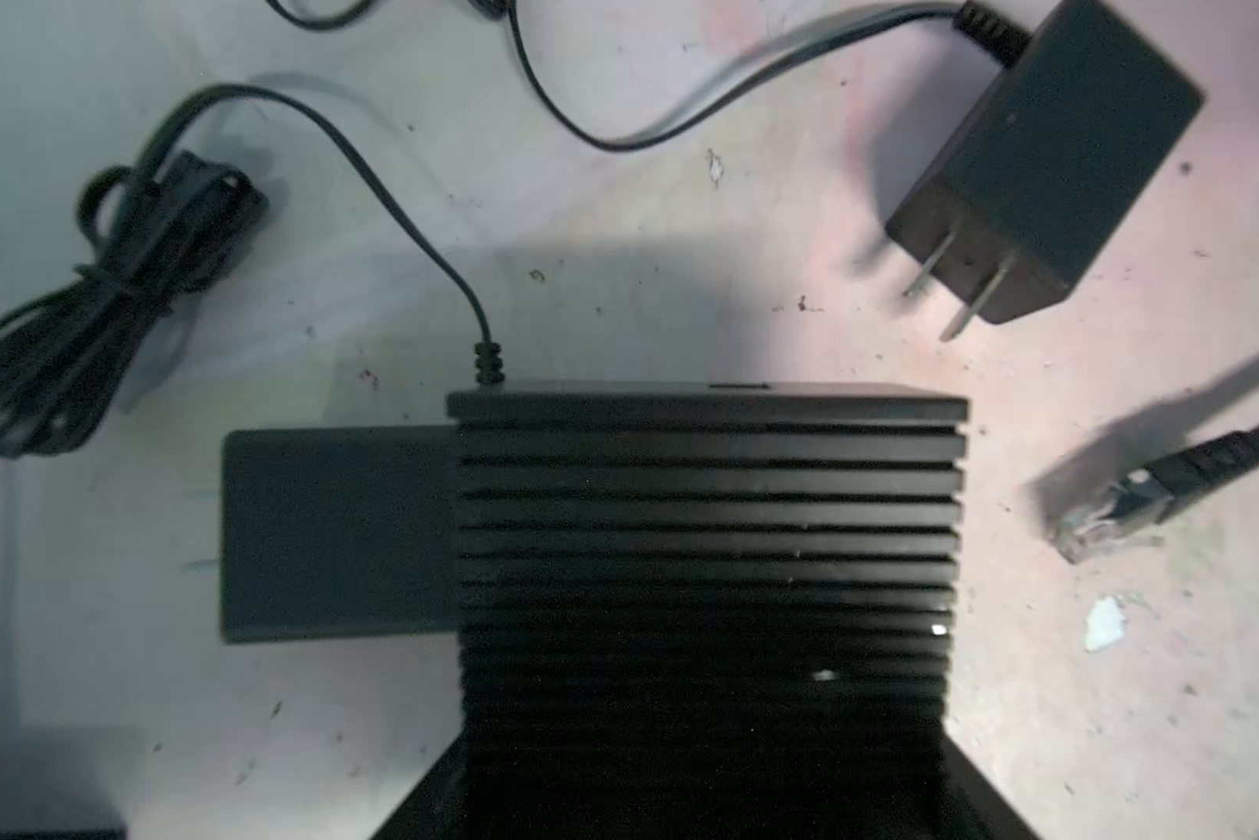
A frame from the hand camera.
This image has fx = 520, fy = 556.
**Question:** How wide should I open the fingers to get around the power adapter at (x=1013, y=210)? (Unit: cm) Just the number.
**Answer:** 3.5

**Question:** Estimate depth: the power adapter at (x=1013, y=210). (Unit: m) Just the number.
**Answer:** 0.100

